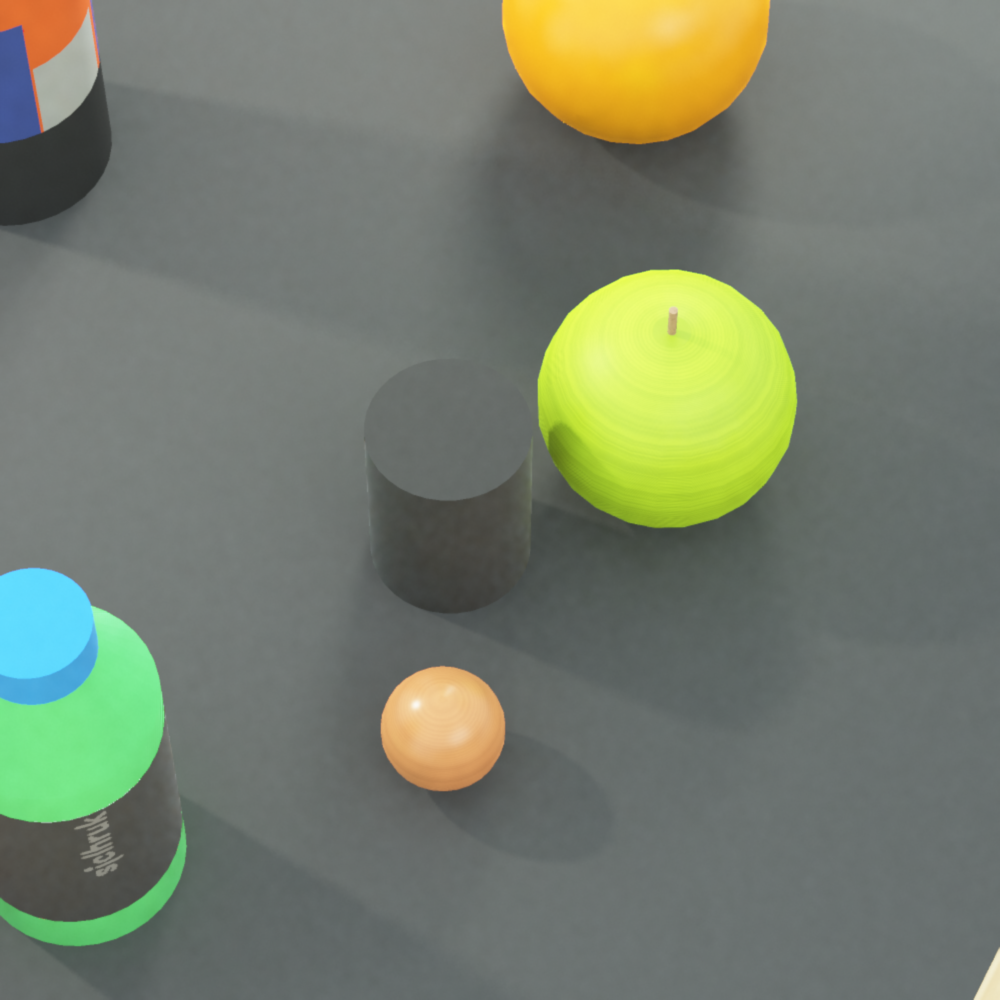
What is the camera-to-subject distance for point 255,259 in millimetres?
1026

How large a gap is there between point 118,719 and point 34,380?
0.628 ft

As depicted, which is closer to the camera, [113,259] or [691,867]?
[691,867]

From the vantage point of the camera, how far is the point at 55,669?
0.81m

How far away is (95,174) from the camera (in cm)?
103.7

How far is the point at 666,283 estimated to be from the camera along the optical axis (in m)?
0.95

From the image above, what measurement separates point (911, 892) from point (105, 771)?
0.730 feet

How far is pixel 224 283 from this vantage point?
3.350 feet

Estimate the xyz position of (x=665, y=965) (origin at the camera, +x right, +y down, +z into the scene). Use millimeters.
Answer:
(43, 122, 907)

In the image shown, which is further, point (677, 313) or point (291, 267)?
point (291, 267)

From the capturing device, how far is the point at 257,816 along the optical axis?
0.93 m

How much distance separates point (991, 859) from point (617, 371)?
0.16 meters

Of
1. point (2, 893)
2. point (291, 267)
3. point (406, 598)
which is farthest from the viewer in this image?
point (291, 267)

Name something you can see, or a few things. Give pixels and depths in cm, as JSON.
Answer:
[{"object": "ball", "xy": [443, 728], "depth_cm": 90.8}]

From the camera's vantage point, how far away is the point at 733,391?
929mm

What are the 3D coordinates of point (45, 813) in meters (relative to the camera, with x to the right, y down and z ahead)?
(-0.111, 0.076, 0.844)

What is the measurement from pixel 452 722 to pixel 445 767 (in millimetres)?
12

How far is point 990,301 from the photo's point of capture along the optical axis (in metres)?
1.02
